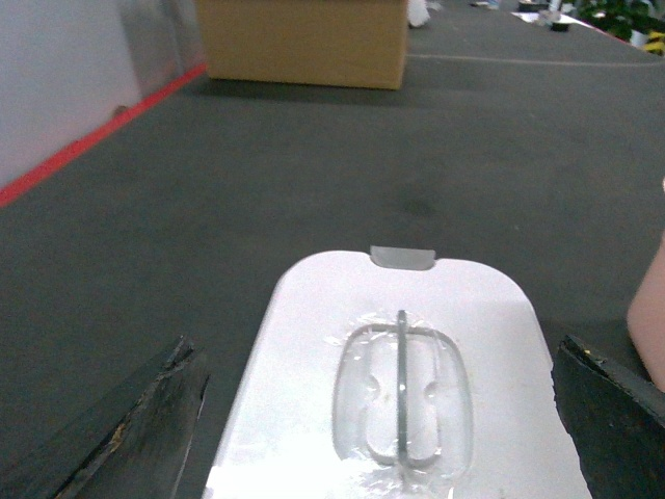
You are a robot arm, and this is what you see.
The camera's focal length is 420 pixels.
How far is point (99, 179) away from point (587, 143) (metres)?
Going straight from point (99, 179) to point (587, 143) covers 0.787 m.
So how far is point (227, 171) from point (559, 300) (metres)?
The distance separating point (227, 171) and point (559, 300) is roughly 0.470 m.
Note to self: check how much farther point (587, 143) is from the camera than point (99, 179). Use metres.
With point (99, 179) set to zero depth, point (587, 143) sits at 0.118 m.
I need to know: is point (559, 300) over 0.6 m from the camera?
No
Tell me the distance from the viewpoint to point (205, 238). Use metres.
Point (205, 238) sits 0.480 m from the camera.
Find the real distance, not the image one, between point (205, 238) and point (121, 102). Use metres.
Point (205, 238) and point (121, 102) sit about 0.534 m from each other.
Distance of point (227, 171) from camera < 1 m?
Yes
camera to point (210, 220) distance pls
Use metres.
The depth of point (210, 220) is 0.511 m.
